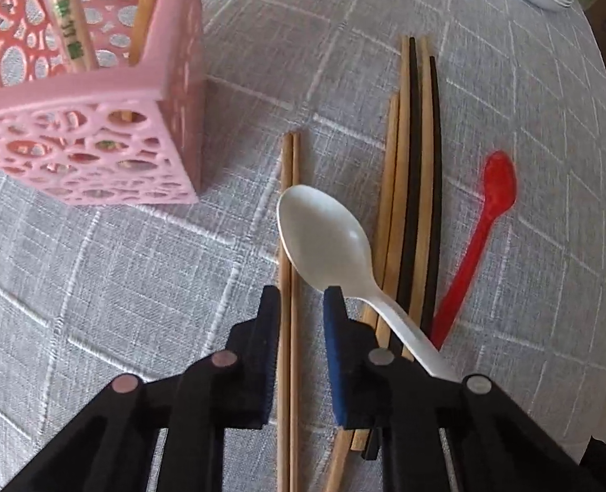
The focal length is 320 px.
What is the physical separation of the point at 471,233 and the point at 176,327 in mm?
158

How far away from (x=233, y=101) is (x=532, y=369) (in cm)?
24.4

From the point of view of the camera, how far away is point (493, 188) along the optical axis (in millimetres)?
161

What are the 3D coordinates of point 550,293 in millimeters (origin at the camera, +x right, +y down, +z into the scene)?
(170, 38, 173)

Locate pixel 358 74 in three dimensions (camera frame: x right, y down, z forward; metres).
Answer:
(0.031, -0.095, 0.161)

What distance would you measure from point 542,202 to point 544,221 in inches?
0.54

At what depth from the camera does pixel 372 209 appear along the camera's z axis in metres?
0.154

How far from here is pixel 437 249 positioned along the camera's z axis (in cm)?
15.2

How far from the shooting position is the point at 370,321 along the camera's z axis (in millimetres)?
141

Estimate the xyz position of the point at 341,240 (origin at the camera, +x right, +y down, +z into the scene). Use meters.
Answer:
(0.016, -0.002, 0.138)

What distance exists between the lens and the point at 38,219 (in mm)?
119

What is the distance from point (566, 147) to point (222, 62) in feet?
0.902

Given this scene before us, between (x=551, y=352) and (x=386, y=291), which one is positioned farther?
(x=551, y=352)

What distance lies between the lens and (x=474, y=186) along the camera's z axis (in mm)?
168

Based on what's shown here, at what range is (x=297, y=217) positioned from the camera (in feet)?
0.438

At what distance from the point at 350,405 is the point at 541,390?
0.624ft

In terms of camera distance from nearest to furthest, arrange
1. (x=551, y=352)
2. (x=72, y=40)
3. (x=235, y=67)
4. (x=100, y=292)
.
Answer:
(x=72, y=40) → (x=100, y=292) → (x=235, y=67) → (x=551, y=352)

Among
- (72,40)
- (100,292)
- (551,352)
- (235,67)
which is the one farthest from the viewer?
(551,352)

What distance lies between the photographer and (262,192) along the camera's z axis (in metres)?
0.144

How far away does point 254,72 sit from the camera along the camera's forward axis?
14.9 cm

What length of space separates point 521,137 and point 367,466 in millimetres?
231

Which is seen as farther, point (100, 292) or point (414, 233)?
point (414, 233)
